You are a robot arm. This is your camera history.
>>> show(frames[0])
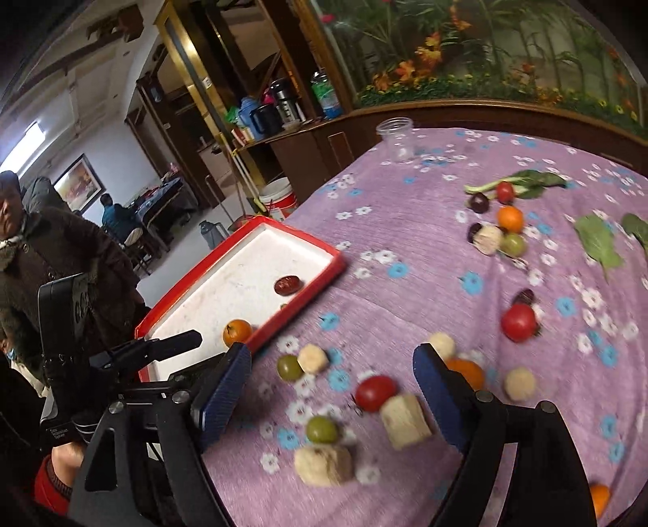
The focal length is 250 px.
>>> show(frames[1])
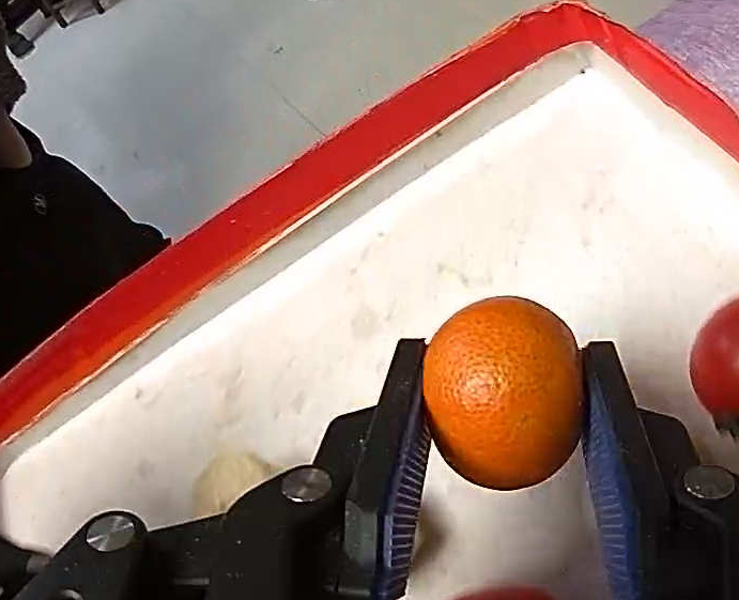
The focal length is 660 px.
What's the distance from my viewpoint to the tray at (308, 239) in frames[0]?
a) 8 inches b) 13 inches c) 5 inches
b)
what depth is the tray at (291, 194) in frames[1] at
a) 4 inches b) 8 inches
b)
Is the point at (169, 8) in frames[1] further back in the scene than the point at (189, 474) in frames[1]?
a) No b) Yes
b)
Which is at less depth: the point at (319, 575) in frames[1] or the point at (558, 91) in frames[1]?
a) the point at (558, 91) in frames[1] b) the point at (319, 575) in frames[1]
b)
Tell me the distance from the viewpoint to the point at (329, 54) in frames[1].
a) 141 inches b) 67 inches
b)
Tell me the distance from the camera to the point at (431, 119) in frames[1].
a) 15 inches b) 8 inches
b)
